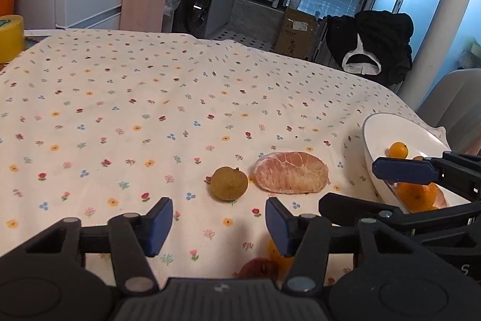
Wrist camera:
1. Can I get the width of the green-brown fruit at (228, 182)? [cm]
2.8
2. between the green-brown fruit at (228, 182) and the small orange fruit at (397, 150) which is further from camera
small orange fruit
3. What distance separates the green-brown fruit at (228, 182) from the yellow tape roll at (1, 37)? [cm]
35.5
